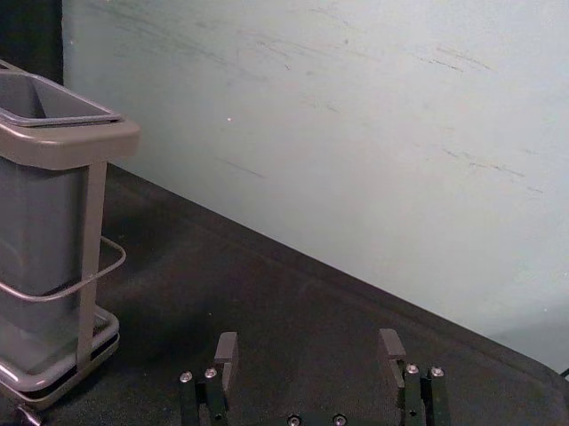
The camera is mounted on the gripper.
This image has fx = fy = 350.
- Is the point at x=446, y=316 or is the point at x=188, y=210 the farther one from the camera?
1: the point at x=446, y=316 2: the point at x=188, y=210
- 1: the point at x=446, y=316
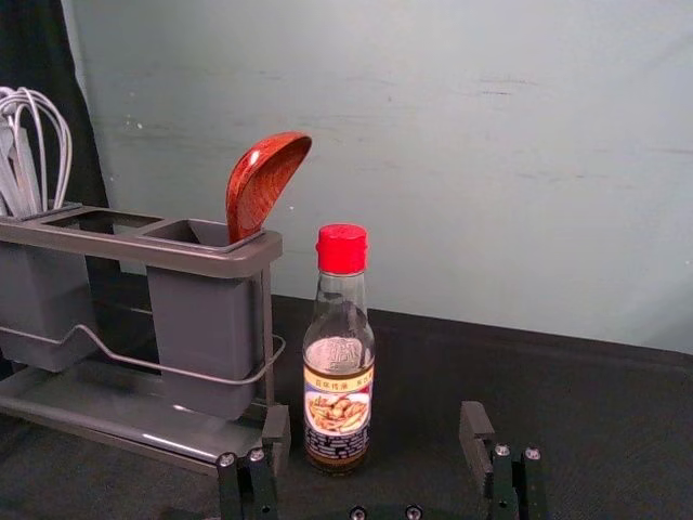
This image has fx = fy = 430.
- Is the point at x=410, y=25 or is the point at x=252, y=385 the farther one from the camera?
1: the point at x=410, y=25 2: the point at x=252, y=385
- 1: the point at x=410, y=25
